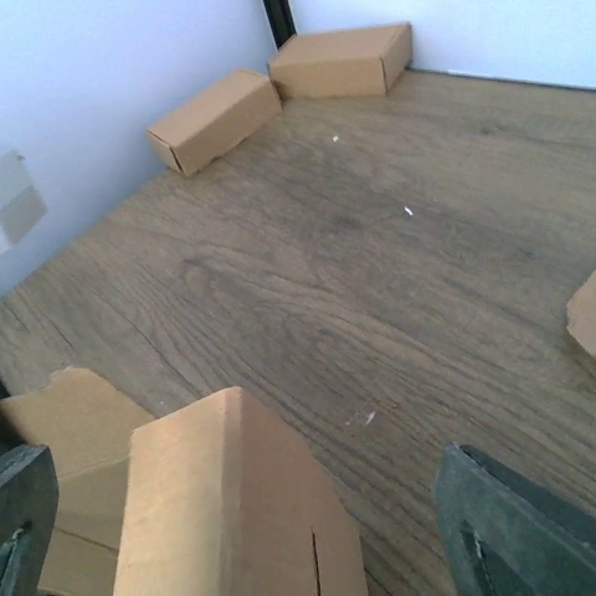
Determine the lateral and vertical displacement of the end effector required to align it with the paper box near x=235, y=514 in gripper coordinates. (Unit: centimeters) It's 0.2 cm to the left and 2.5 cm down in the gripper's frame.
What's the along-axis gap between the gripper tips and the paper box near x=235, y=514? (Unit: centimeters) The paper box near x=235, y=514 is 1.2 cm ahead.
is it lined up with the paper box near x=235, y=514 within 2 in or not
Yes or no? yes
